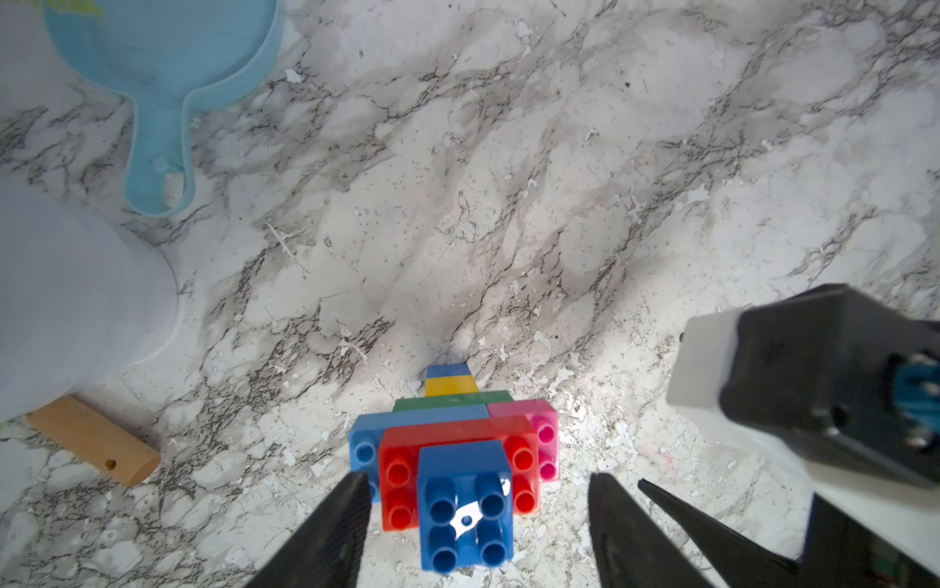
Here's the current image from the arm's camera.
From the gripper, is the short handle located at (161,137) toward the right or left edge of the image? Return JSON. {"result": "left"}
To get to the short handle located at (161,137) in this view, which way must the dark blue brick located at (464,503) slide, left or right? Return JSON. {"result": "left"}
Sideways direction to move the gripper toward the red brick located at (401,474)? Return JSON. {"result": "left"}
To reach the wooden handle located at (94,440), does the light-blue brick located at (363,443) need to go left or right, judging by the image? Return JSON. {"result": "left"}
